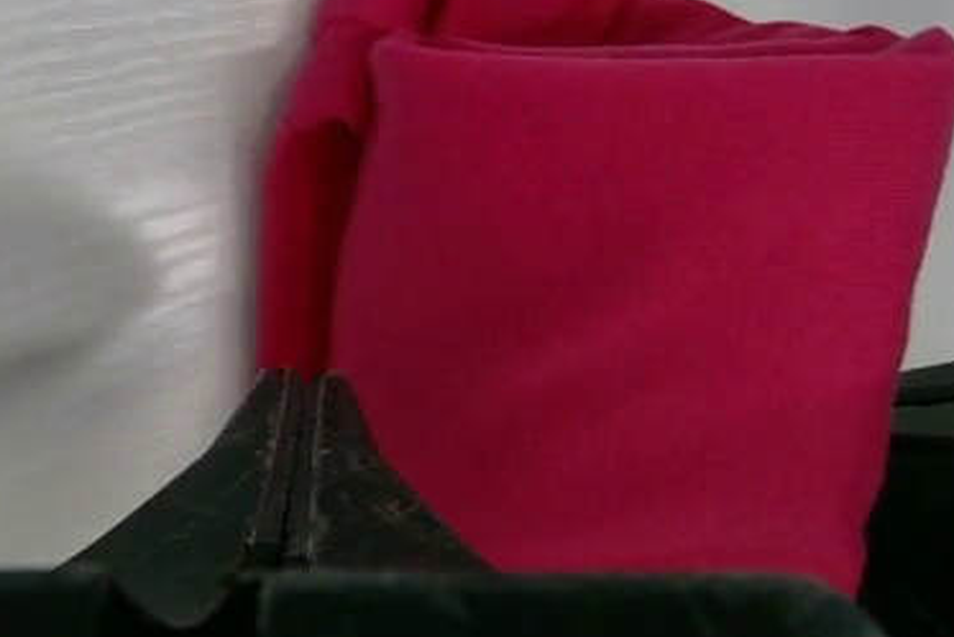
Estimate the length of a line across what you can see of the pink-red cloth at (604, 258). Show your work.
Actual size ≈ 9.8 cm
Edge pixels: (266, 188), (907, 322)
Size in pixels = √((907 - 266)² + (322 - 188)²) = 655 px
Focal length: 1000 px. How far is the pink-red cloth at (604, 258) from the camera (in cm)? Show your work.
Depth = focal length · actual size / size in pixels = 1000 · 9.8 / 655 = 15.0 cm
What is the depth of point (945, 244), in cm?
29.7
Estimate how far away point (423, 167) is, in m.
0.14
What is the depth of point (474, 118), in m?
0.14
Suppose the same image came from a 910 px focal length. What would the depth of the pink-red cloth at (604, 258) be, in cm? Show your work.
Depth = focal length · actual size / size in pixels = 910 · 9.8 / 655 = 13.6 cm
